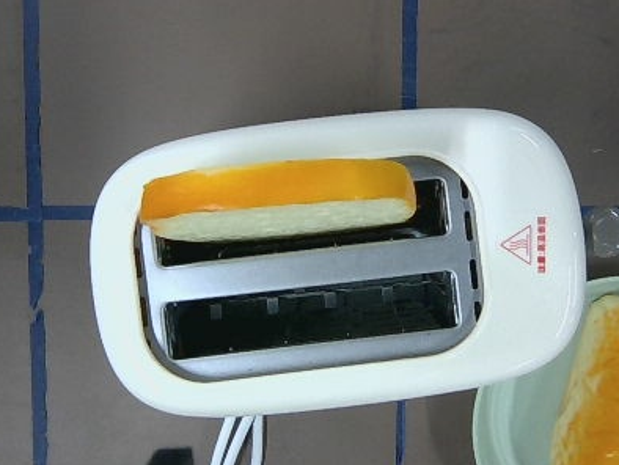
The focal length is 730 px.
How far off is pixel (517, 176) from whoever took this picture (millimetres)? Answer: about 312 millimetres
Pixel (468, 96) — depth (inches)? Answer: about 18.3 inches
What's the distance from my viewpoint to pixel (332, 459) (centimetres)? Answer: about 50.2 centimetres
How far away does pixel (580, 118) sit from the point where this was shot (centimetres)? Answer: about 46.6 centimetres
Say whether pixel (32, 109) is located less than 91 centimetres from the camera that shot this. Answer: yes
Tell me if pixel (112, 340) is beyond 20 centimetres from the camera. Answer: yes
